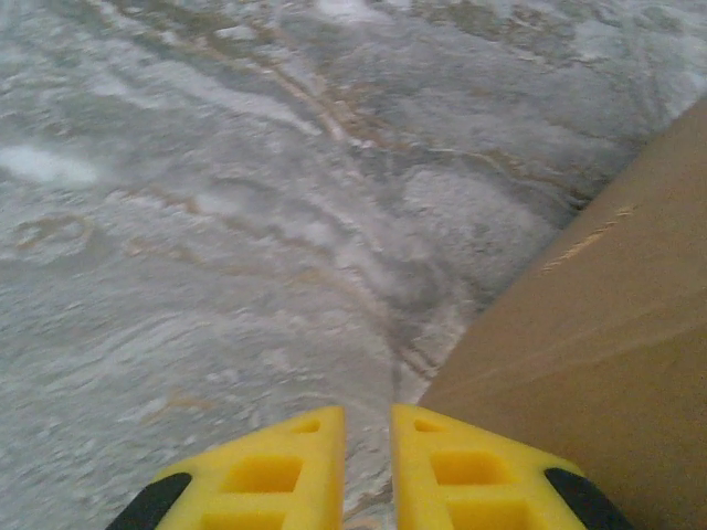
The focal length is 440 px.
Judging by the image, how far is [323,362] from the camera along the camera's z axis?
159 mm

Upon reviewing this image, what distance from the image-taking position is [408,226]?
7.43 inches

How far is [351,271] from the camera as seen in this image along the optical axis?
174 mm

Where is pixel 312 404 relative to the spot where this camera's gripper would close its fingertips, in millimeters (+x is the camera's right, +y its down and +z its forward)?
(-18, 14, 60)

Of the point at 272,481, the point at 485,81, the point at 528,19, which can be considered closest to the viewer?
the point at 272,481

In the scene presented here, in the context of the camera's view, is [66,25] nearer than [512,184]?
Yes

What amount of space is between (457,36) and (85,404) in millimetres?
243

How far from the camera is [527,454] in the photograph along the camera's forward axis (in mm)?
67

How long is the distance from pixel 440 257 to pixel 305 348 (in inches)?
2.83

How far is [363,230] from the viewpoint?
18.1 centimetres

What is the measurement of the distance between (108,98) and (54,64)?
0.072 feet

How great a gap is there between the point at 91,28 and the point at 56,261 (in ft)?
0.315

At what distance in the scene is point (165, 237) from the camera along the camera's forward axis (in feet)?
0.502

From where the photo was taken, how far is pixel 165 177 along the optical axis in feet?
0.524

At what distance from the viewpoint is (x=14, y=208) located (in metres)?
0.140

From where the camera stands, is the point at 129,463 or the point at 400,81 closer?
the point at 129,463

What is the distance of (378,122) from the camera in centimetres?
20.1

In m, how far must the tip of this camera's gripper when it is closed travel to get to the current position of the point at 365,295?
0.083

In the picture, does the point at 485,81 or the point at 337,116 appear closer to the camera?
the point at 337,116

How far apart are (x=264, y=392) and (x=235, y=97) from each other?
0.119m

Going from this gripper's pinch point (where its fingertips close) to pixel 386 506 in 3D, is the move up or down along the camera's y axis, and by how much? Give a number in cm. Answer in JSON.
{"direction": "down", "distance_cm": 4.9}

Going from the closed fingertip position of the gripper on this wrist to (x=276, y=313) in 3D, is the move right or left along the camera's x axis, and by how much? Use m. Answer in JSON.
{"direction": "left", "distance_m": 0.031}

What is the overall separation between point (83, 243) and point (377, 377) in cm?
11.3

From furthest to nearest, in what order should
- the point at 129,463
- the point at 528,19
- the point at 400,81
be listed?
the point at 528,19
the point at 400,81
the point at 129,463

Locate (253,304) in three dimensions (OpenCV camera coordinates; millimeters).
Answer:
(-38, 14, 157)

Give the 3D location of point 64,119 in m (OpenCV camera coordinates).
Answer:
(-0.106, -0.052, 0.154)

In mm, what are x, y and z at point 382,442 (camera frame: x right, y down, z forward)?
(9, 64, 157)
